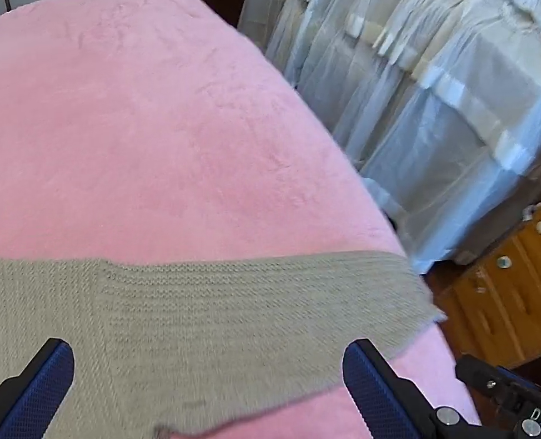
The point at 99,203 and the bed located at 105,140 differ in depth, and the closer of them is the point at 99,203.
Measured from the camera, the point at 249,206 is 41.6 cm away.
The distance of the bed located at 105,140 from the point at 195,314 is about 29.5 cm.
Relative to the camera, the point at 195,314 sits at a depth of 32.0 cm.
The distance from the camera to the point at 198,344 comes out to 30.3 cm.
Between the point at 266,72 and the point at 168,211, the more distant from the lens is the point at 266,72.
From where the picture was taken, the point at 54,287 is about 30.3 cm away.
